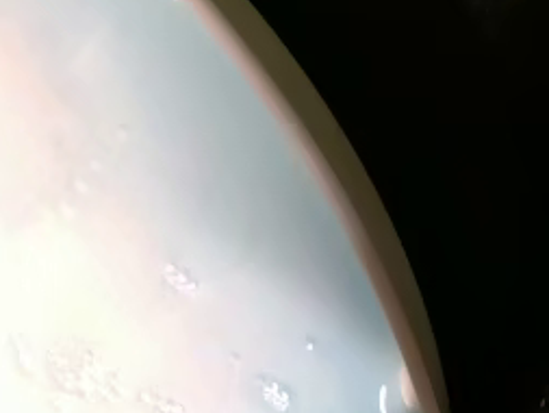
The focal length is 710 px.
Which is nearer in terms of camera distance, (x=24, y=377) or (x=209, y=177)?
(x=209, y=177)

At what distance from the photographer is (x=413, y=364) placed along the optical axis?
0.090 meters

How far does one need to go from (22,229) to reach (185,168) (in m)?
0.034

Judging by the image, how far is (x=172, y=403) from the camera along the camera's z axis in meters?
0.118

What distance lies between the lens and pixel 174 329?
0.112 metres

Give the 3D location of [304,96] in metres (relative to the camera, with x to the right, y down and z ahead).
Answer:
(0.004, -0.013, 0.088)

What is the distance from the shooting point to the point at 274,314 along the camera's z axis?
0.332 feet

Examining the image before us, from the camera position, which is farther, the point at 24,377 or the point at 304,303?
the point at 24,377

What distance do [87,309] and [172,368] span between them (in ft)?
0.054

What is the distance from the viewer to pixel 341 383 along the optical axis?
0.100m

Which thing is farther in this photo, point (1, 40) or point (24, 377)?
point (24, 377)

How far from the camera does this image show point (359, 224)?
0.089 metres

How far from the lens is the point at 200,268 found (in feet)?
0.343

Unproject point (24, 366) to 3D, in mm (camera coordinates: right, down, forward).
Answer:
(-42, 28, 132)

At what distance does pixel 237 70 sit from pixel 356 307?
34mm

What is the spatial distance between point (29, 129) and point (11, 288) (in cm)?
3.0

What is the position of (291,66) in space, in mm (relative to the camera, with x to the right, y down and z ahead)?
(3, -17, 87)

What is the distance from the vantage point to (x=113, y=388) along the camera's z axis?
12.3 cm

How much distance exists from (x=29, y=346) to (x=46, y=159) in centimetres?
3.6

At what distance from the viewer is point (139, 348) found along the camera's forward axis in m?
0.117

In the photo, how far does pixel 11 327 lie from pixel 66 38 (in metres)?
0.054
